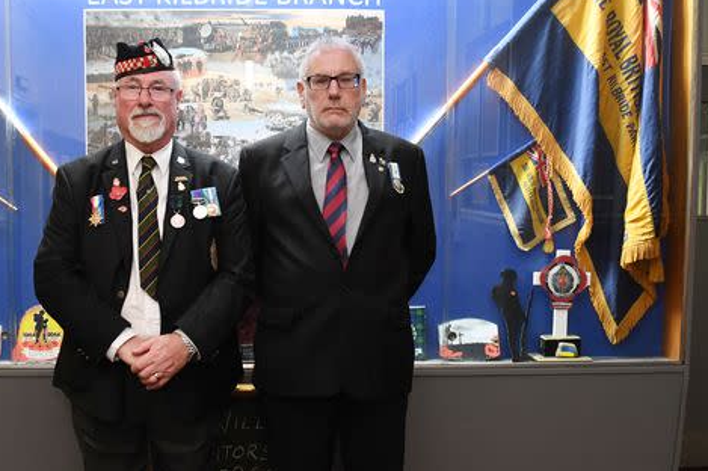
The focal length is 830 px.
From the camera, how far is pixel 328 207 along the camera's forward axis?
234 centimetres

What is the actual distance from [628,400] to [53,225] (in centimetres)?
200

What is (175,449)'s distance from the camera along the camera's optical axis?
2231mm

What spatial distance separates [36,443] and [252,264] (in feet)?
3.40

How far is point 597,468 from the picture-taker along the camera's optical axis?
2.93 meters

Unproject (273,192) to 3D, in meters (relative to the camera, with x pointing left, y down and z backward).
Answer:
(0.23, -0.12, -2.35)

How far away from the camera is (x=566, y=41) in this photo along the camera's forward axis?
296 cm

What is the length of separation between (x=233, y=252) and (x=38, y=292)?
1.78ft

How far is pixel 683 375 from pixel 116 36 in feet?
7.40

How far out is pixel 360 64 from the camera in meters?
2.34

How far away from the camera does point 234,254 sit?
7.48 ft

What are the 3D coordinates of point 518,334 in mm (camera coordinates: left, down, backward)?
(-568, 348, -2974)

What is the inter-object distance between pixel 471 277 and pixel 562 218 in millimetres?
370

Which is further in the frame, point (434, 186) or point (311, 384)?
point (434, 186)

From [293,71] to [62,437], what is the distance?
4.80 ft

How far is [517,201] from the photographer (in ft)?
9.79

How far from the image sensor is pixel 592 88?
9.70ft

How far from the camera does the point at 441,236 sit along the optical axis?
2954mm

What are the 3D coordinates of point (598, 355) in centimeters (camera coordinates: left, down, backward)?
(-85, 43, -303)

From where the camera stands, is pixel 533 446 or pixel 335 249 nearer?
pixel 335 249

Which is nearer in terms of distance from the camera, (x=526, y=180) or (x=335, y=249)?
(x=335, y=249)
